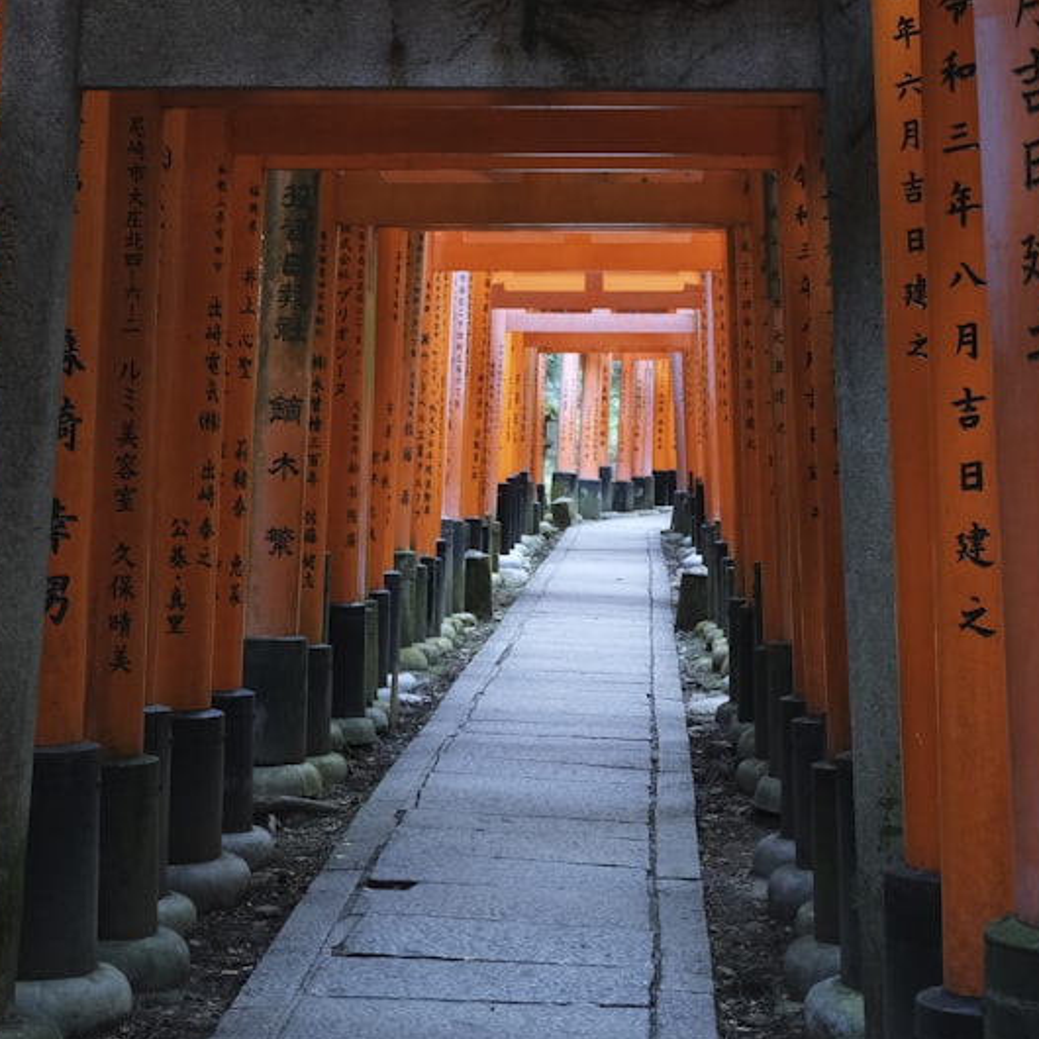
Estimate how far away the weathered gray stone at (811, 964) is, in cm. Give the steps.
Edge pixels: (799, 937), (799, 999)
True size ~ 21.1 cm
Size in pixels = 999 - 937 = 62 px
Focal length ~ 1710 px
Distance from the camera = focal length * true size / size in pixels = 1710 * 21.1 / 62 = 582.0 cm
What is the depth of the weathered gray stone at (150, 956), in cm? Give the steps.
Edge pixels: (99, 953), (190, 953)
True size ~ 31.2 cm
Size in pixels = 190 - 99 = 91 px
Distance from the camera = focal length * true size / size in pixels = 1710 * 31.2 / 91 = 586.3 cm
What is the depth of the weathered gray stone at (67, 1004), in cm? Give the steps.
Edge pixels: (20, 1013), (131, 989)
True size ~ 35.5 cm
Size in pixels = sqrt((131 - 20)**2 + (1013 - 989)**2) = 114 px
Distance from the camera = focal length * true size / size in pixels = 1710 * 35.5 / 114 = 532.5 cm
